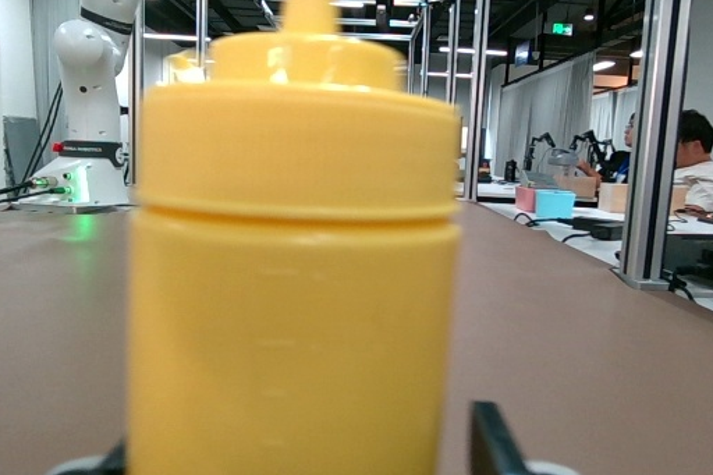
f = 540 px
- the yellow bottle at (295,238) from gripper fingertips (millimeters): 103
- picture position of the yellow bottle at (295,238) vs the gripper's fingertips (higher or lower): higher
